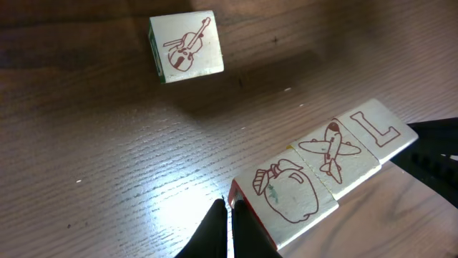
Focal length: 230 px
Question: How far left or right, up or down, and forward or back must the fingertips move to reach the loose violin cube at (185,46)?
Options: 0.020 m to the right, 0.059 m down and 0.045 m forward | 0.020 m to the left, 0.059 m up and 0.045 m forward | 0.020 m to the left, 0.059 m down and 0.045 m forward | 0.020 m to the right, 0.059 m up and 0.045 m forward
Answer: 0.020 m to the left, 0.059 m up and 0.045 m forward

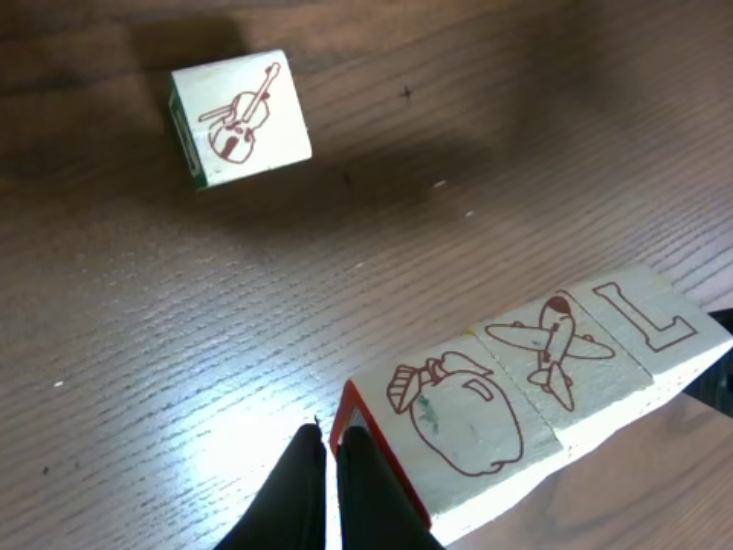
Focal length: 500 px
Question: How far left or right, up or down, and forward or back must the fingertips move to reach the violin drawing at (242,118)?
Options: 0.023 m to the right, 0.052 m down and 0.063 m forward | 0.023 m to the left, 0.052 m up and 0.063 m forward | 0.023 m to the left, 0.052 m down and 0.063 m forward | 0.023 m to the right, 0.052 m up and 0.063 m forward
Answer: 0.023 m to the left, 0.052 m up and 0.063 m forward

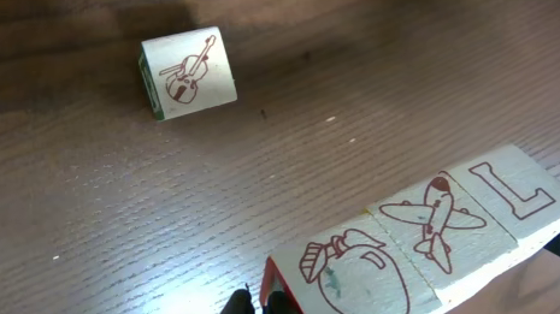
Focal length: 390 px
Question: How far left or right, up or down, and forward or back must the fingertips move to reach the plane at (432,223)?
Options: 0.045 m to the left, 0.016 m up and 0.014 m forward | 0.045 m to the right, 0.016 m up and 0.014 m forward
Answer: 0.045 m to the right, 0.016 m up and 0.014 m forward

